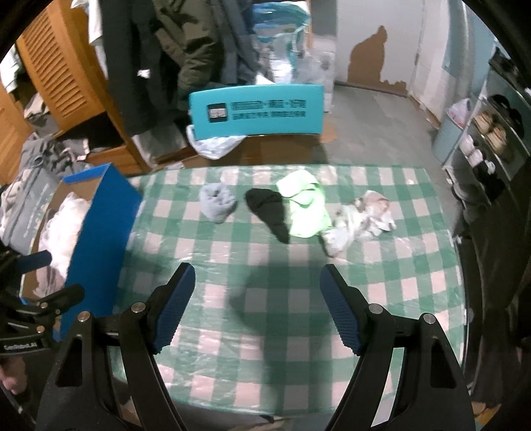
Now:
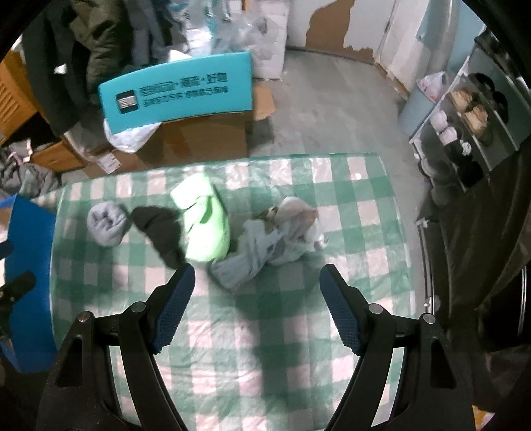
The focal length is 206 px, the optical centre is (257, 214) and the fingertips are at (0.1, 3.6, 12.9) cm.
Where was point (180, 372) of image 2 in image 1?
[275, 338]
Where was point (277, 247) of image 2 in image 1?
[366, 223]
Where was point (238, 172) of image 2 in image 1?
[330, 173]
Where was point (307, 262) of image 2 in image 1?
[381, 240]
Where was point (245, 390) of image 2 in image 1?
[336, 352]
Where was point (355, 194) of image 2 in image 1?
[410, 194]
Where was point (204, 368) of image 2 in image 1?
[300, 333]
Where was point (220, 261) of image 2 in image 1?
[328, 230]
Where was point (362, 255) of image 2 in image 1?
[419, 237]
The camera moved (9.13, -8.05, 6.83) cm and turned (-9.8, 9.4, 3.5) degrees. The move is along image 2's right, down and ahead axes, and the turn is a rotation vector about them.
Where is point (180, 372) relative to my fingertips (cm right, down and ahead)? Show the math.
In image 1: (275, 338)
Lens distortion: too large to triangulate
Depth by eye ≈ 19.3 cm
Right of the camera ≈ -9.9 cm
Down from the camera ≈ 20.6 cm
Offset = (right, down, depth) - fingertips = (-9.9, 20.6, 19.3) - (0.1, 3.6, 12.9) = (-10.0, 17.0, 6.4) cm
If I closed now, would that point be between the fingertips? no
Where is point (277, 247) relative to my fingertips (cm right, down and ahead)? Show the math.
In image 1: (366, 223)
Lens distortion: large, but it mostly cancels out here
Without the rotation = (366, 223) rotated by (9.8, -9.4, -3.5) degrees = (326, 183)
Disparity in y = 183 - 247 = -64 px
Pixels from centre = 183 - 214 = -31 px
Depth = (focal length * move down - pixels from centre * move ahead) / disparity = (206 * (-8.05) - (-31) * 6.83) / (-64) = (-1658.3 - (-211.73)) / (-64) = -1446.57 / (-64) = 22.6 cm
Right of the camera = (x - centre x) * depth / focal length = (277 - 257) * 22.6 / 206 = 2.2 cm
Down from the camera = (y - centre y) * depth / focal length = (247 - 214) * 22.6 / 206 = 3.6 cm
Offset = (right, down, depth) - fingertips = (2.2, 3.6, 22.6) - (0.1, 3.6, 12.9) = (2.1, 0.0, 9.7) cm
If I closed now, would that point be between the fingertips? no
